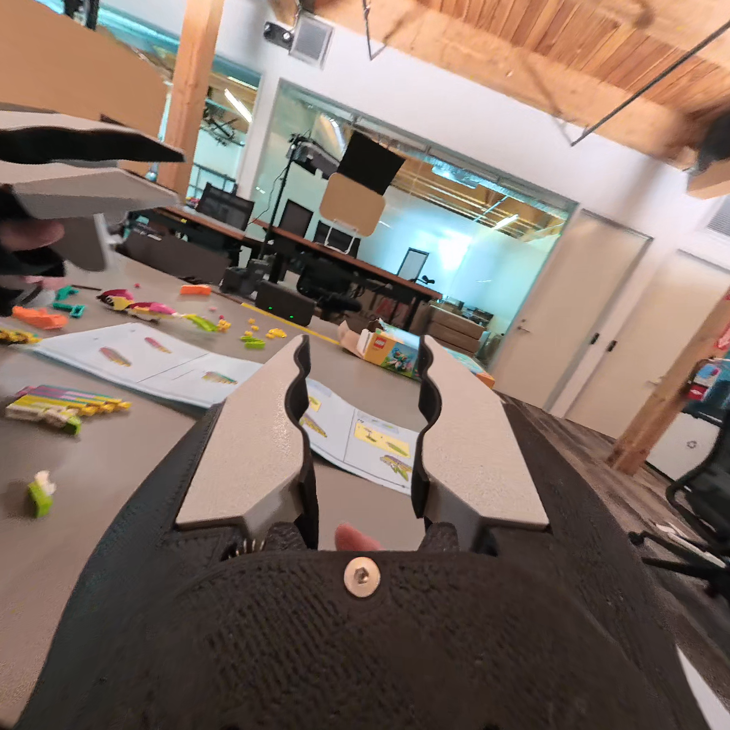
Input: The spot at x=62, y=54 — depth? Give it in millimeters.
Output: roughly 574 millimeters
Input: What is the depth value of the spot at x=530, y=112? Give it in millimeters.
Output: roughly 3333 millimeters
Input: How much distance separates the camera from the spot at x=706, y=23? Give it in millimeters.
Output: roughly 2044 millimeters
Input: What's the depth of the spot at x=502, y=211 in this frame? Give it in millimeters.
Output: roughly 3741 millimeters
Input: Tell me how far it is between the spot at x=28, y=193 and the spot at x=62, y=54. Give it in millimeters.
Output: roughly 782 millimeters
Input: Which sits closer to the camera, the spot at x=28, y=193 or the spot at x=390, y=369, in this frame?
Output: the spot at x=28, y=193
Input: What's the distance from my viewpoint to the spot at x=546, y=613? Give it in millimeters.
Output: roughly 46 millimeters
